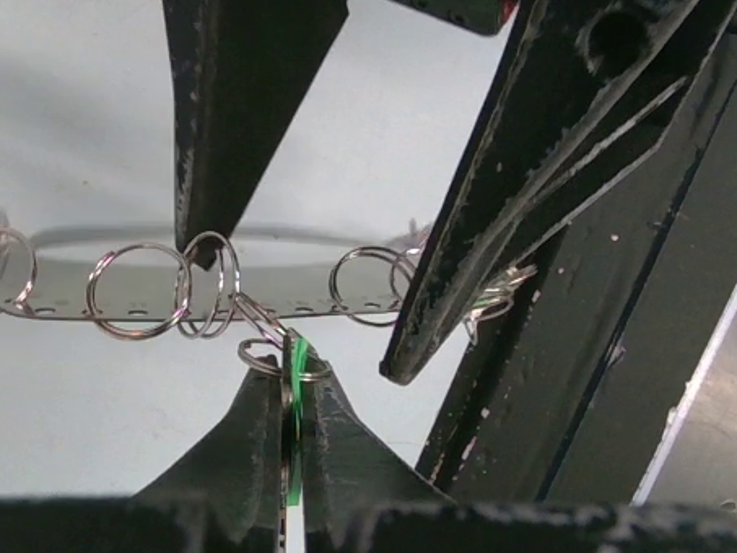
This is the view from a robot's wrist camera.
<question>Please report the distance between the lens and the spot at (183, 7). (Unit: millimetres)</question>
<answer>128 mm.</answer>
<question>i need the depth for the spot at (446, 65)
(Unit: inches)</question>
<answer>15.5 in.</answer>
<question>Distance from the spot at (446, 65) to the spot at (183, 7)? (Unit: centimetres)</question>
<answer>28.4 cm.</answer>
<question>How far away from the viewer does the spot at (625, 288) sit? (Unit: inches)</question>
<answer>17.1 in.</answer>
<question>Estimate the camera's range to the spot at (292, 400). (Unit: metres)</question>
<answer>0.116 m.</answer>
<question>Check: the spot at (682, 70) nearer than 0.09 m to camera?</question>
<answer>No.</answer>
